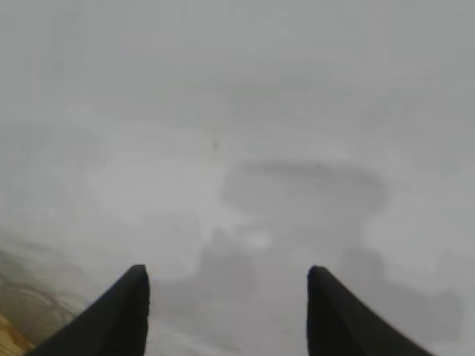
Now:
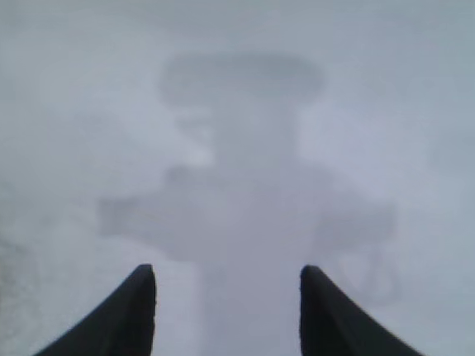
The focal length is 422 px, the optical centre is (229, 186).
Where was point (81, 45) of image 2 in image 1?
[164, 113]
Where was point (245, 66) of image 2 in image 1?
[326, 111]
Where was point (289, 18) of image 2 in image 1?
[366, 60]
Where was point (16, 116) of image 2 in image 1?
[106, 187]
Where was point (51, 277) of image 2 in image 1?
hidden
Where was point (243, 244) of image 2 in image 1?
hidden
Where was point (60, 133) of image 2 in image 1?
[147, 198]
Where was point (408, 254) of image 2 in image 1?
out of view
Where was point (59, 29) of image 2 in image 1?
[144, 103]
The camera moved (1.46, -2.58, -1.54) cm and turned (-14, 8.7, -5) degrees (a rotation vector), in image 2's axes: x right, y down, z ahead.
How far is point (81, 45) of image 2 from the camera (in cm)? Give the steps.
Same point in image 1: (164, 113)
Lens distortion: small
Corrected for the turn = (164, 113) rotated by (14, -8.7, 5) degrees = (100, -15)
Parallax in y = -15 - 45 = -60 px
Pixels from centre = -15 - 186 = -201 px
Depth = (focal length * move down - pixels from centre * move ahead) / parallax = (422 * (-2.58) - (-201) * (-1.54)) / (-60) = (-1088.76 - 309.54) / (-60) = -1398.3 / (-60) = 23.3 cm
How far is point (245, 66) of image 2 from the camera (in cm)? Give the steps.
Same point in image 1: (326, 111)
Lens distortion: small
Corrected for the turn = (326, 111) rotated by (14, -8.7, 5) degrees = (276, 8)
Parallax in y = 8 - 66 = -58 px
Pixels from centre = 8 - 186 = -178 px
Depth = (focal length * move down - pixels from centre * move ahead) / parallax = (422 * (-2.58) - (-178) * (-1.54)) / (-58) = (-1088.76 - 274.12) / (-58) = -1362.88 / (-58) = 23.5 cm
